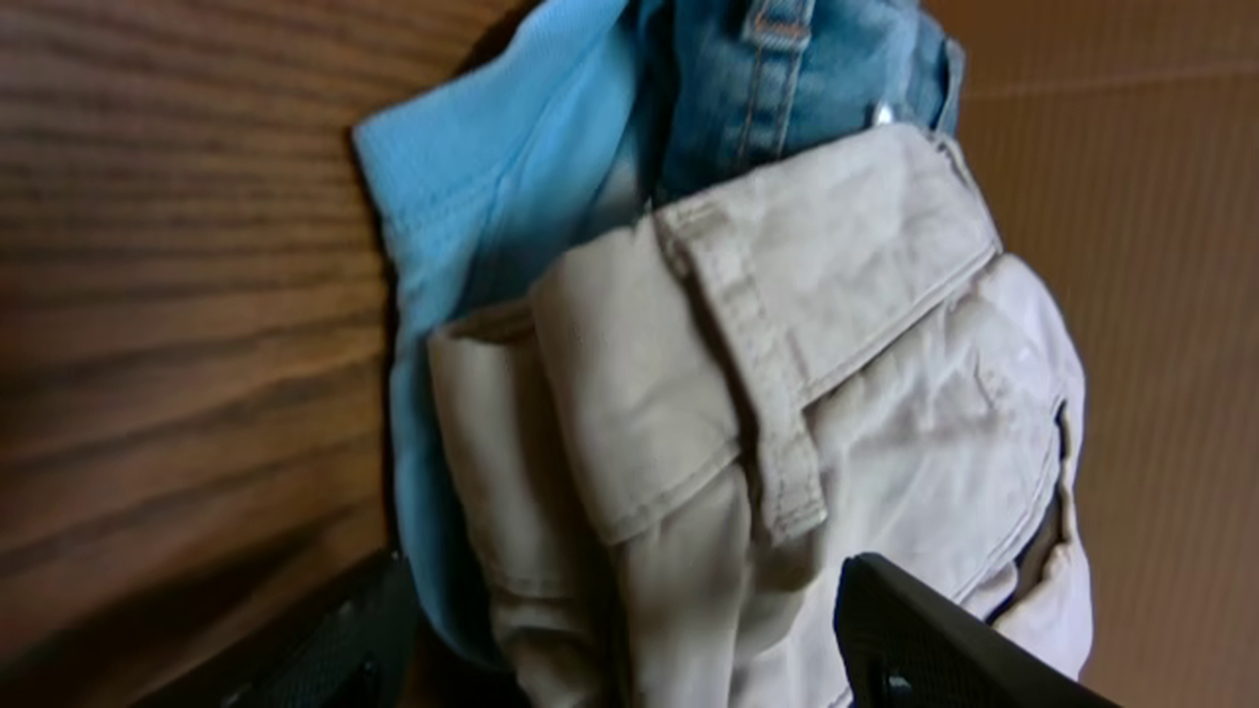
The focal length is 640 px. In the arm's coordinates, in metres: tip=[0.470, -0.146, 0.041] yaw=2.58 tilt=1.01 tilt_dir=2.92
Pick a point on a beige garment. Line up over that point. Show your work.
Beige garment: pixel (768, 396)
Going straight down, the gripper lands at: (622, 585)
Offset right in the picture: about 0.014 m
Offset up in the picture: about 0.028 m
Picture right, in the arm's axes = (cos(yaw), sin(yaw)) = (cos(2.58), sin(2.58)) = (-0.846, 0.533)
Picture up, in the arm's axes = (-sin(yaw), cos(yaw)) = (-0.533, -0.846)
Move = offset right * picture right + offset up * picture up = 0.014 * (-0.846, 0.533) + 0.028 * (-0.533, -0.846) = (-0.027, -0.016) m
Goal = tip + move = (0.470, -0.146) + (-0.027, -0.016) = (0.443, -0.162) m
Distance to move = sqrt((-0.027)^2 + (-0.016)^2) = 0.031 m
Lined up before moving (within 0.02 m)? 0.031 >= 0.02, so no
